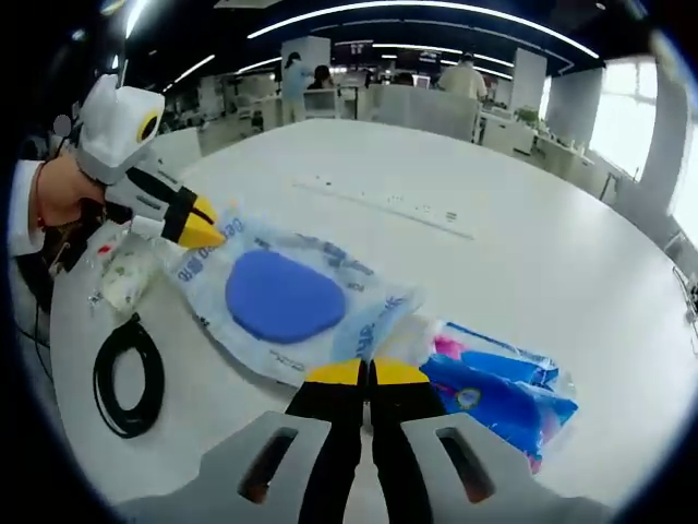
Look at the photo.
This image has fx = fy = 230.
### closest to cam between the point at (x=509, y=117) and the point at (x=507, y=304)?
The point at (x=507, y=304)

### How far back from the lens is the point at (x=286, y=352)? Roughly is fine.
6 inches

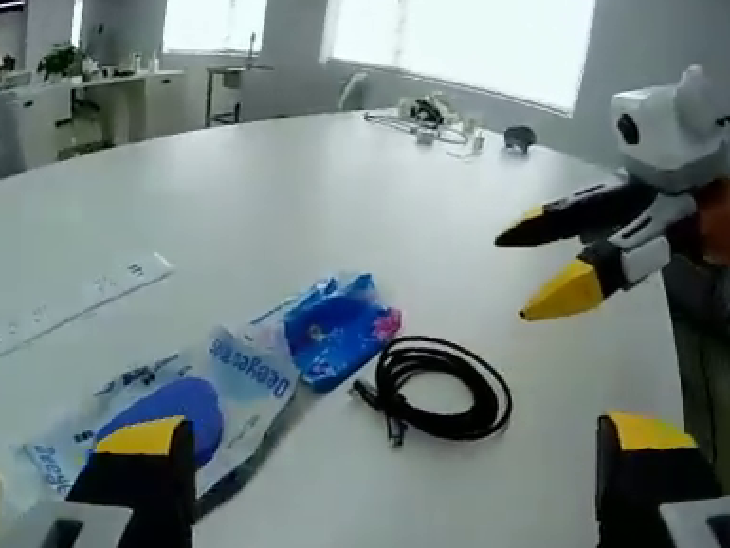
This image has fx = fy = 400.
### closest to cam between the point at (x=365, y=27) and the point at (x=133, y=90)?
The point at (x=365, y=27)

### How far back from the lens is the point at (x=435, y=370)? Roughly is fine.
14 inches

